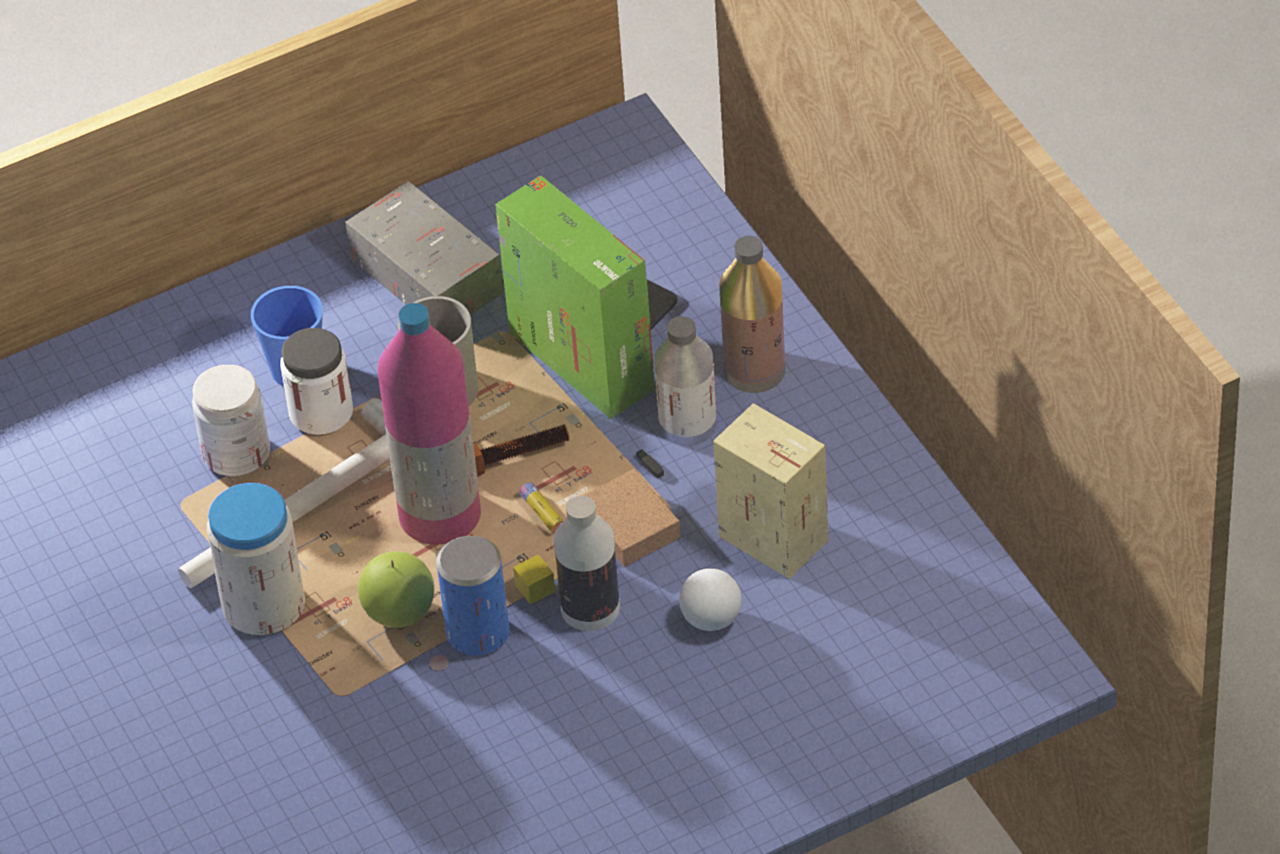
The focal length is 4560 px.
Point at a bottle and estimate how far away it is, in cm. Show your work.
Position in the image: (428, 431)
Opposite edges: (386, 428), (469, 418)
Size in pixels = sqrt((469 - 386)**2 + (428 - 418)**2) = 84 px
True size ~ 8.5 cm
Depth = focal length * true size / size in pixels = 4560 * 8.5 / 84 = 461.4 cm
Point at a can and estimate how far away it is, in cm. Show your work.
Position in the image: (473, 595)
Opposite edges: (441, 599), (504, 591)
Size in pixels = sqrt((504 - 441)**2 + (599 - 591)**2) = 64 px
True size ~ 6.5 cm
Depth = focal length * true size / size in pixels = 4560 * 6.5 / 64 = 463.1 cm
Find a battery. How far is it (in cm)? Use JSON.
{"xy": [541, 506], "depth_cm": 480.7}
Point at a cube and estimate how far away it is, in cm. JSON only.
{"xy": [534, 579], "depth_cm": 472.5}
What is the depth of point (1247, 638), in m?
5.61
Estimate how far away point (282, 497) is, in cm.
465.8
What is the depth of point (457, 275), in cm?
497.5
